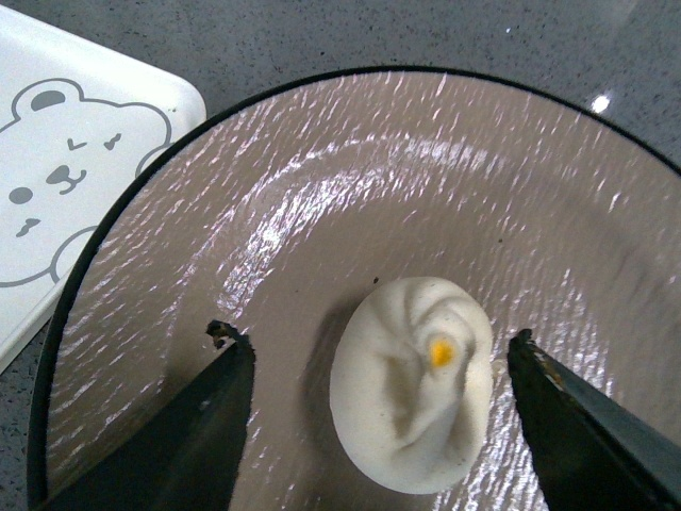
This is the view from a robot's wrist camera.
Query: Estimate the camera's range to the surface at (x=225, y=328). Answer in inches.
Result: Roughly 5.4 in.
Query: depth check: the surface at (x=413, y=229) vs the surface at (x=617, y=120), which is farther
Result: The surface at (x=617, y=120).
Query: Report the point-to-point distance between the surface at (x=418, y=400) and the surface at (x=372, y=326). Answer in inches.
Result: Roughly 1.0 in.
